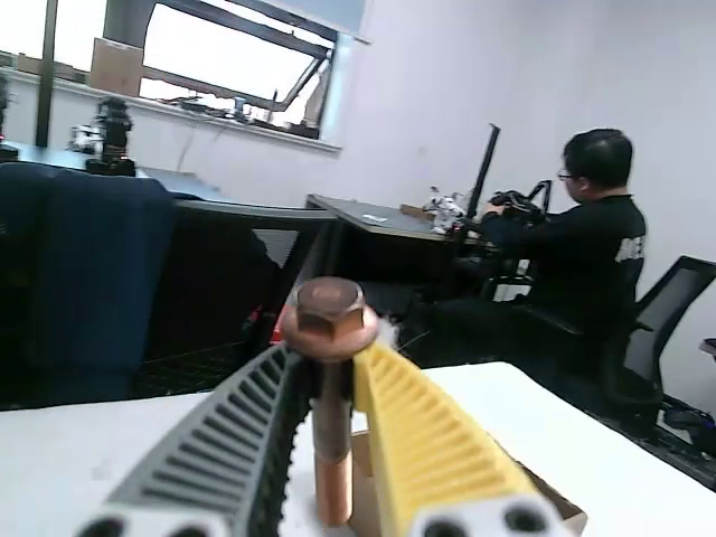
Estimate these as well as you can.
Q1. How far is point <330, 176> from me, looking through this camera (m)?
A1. about 2.567 m

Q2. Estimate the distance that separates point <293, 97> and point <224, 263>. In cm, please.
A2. about 193.1 cm

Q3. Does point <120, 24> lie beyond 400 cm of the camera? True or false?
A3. false

